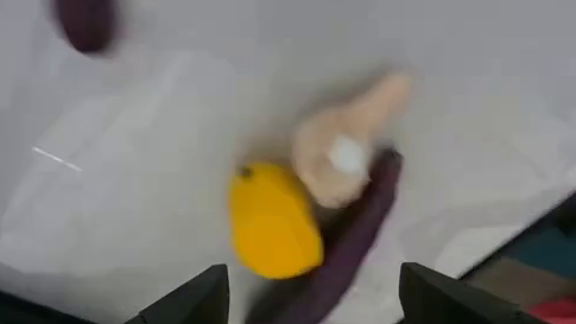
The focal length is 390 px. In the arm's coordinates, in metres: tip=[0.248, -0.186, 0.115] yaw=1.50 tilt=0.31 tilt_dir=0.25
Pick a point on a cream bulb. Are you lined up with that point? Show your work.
Cream bulb: at (342, 148)
Where the gripper would land: (274, 124)
Error right in the image ≈ 0.027 m
Error up in the image ≈ 0.003 m
Image right, in the arm's axes = (cos(yaw), sin(yaw)) = (cos(1.50), sin(1.50)) = (0.071, 0.997)
Image up, in the arm's axes = (-sin(yaw), cos(yaw)) = (-0.997, 0.071)
Move = error right * image right + error up * image up = 0.027 * (0.071, 0.997) + 0.003 * (-0.997, 0.071) = (-0.001, 0.027) m
Goal = tip + move = (0.248, -0.186) + (-0.001, 0.027) = (0.247, -0.159) m
Distance to move = sqrt((-0.001)^2 + 0.027^2) = 0.027 m
Lined up (within 0.02 m)? 0.027 >= 0.02, so no
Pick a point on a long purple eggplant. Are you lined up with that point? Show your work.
Long purple eggplant: at (328, 264)
Where the gripper would land: (274, 124)
Error right in the image ≈ 0.027 m
Error up in the image ≈ -0.071 m
Image right, in the arm's axes = (cos(yaw), sin(yaw)) = (cos(1.50), sin(1.50)) = (0.071, 0.997)
Image up, in the arm's axes = (-sin(yaw), cos(yaw)) = (-0.997, 0.071)
Move = error right * image right + error up * image up = 0.027 * (0.071, 0.997) + (-0.071) * (-0.997, 0.071) = (0.073, 0.022) m
Goal = tip + move = (0.248, -0.186) + (0.073, 0.022) = (0.321, -0.164) m
Distance to move = sqrt(0.073^2 + 0.022^2) = 0.076 m
Lined up (within 0.02 m)? 0.076 >= 0.02, so no
